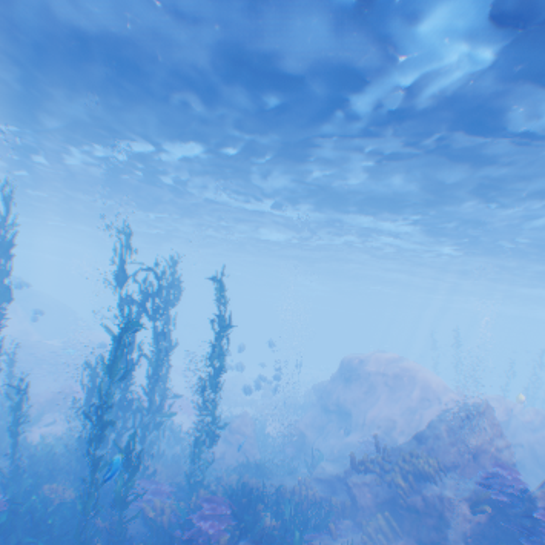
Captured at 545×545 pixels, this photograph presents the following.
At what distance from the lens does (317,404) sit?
2534 centimetres

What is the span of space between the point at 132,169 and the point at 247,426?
1354 cm

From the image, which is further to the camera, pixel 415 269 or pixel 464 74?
pixel 415 269

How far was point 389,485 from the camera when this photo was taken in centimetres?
1310

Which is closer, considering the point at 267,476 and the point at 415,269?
the point at 267,476

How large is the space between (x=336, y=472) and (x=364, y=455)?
202 cm

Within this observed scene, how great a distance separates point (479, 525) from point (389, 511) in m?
2.85

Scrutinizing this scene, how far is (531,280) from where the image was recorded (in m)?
37.9

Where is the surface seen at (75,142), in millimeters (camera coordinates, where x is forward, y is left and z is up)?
(22468, 8214, 5363)

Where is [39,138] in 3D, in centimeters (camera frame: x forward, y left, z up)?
(2291, 990, 555)

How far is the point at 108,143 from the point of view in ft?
72.0

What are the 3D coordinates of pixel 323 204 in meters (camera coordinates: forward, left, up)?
(25.92, -2.74, 3.37)

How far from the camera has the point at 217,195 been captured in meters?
27.6

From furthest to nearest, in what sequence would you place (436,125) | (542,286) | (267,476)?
(542,286) → (267,476) → (436,125)

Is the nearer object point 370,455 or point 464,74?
point 464,74

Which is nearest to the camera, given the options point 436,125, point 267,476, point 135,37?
point 135,37

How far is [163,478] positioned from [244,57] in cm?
1324

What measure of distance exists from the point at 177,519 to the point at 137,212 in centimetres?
2631

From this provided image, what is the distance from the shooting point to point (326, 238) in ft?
113

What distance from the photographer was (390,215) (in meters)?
25.8

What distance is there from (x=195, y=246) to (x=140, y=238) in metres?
5.24

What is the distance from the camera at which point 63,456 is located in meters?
16.5

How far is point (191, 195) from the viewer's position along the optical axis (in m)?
28.5
